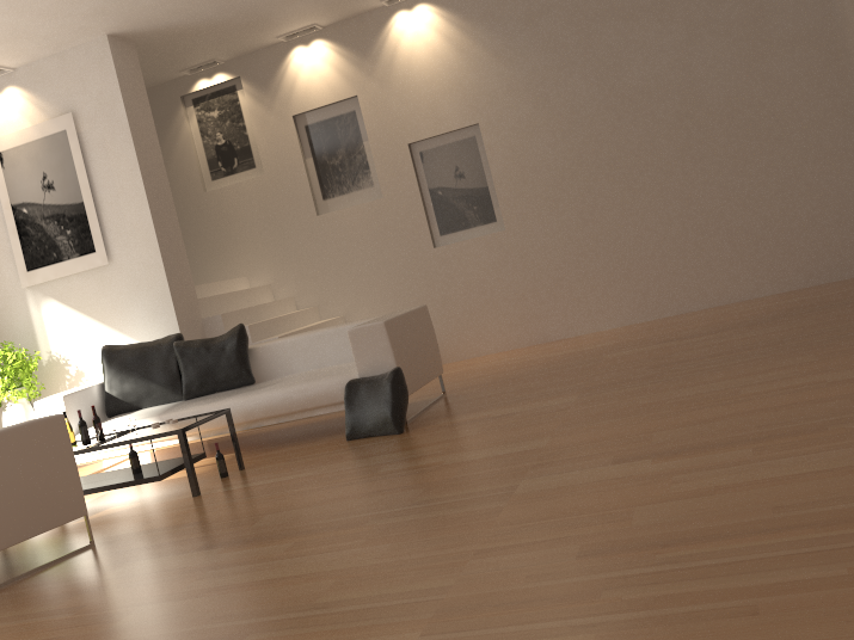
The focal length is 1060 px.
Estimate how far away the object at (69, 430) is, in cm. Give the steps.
Edges: (65, 412), (75, 446)
True size ≈ 24.1 cm
Apparent size = √((75 - 65)² + (446 - 412)²) = 35 px
Depth = focal length × true size / apparent size = 1060 × 24.1 / 35 = 729.9 cm
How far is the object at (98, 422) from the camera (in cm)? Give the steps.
Edges: (92, 405), (102, 442)
True size ≈ 25.8 cm
Apparent size = √((102 - 92)² + (442 - 405)²) = 38 px
Depth = focal length × true size / apparent size = 1060 × 25.8 / 38 = 719.7 cm
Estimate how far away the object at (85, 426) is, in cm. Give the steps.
Edges: (79, 410), (86, 446)
True size ≈ 24.6 cm
Apparent size = √((86 - 79)² + (446 - 410)²) = 37 px
Depth = focal length × true size / apparent size = 1060 × 24.6 / 37 = 704.8 cm
